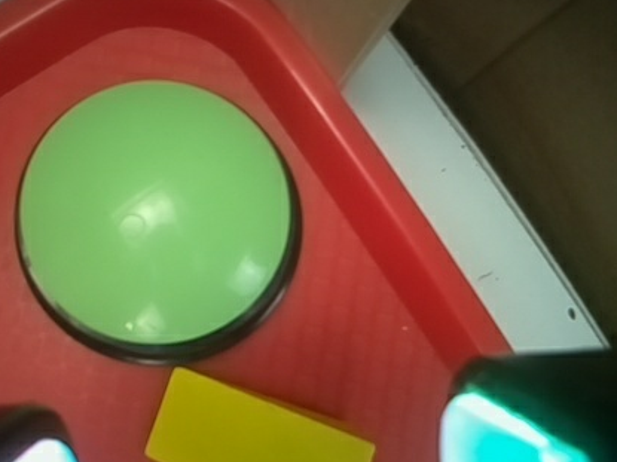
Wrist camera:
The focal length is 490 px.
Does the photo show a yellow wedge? Yes
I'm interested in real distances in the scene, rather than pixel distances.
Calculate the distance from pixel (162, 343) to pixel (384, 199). 7.9 centimeters
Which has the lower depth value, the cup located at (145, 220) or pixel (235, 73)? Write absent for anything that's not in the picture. absent
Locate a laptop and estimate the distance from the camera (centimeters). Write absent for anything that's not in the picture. absent
